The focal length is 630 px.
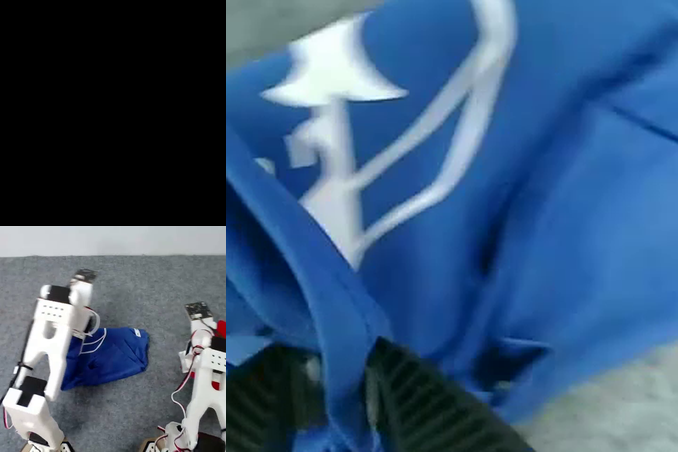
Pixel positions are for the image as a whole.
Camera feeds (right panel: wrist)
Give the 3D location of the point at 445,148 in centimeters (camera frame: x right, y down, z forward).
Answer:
(-0.2, -2.1, 18.0)

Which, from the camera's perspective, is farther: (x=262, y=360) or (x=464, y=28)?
(x=464, y=28)

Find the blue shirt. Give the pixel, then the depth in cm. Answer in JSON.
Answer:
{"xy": [600, 178], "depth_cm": 18.4}

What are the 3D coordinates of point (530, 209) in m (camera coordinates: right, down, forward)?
(0.022, -0.005, 0.185)

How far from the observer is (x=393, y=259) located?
18.1cm

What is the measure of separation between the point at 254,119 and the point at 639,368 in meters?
0.150

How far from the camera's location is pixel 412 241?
0.181 m

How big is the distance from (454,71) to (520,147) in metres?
0.028

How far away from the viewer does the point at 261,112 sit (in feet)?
0.572

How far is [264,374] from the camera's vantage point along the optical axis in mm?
112

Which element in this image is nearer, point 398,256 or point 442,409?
point 442,409

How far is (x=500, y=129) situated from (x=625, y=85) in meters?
0.035

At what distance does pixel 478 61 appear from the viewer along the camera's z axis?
0.178m

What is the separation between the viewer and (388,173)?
17.9cm

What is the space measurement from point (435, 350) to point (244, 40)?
0.117 meters

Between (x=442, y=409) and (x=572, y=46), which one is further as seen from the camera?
(x=572, y=46)

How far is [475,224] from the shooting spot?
0.185 meters

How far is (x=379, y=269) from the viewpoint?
7.11 inches
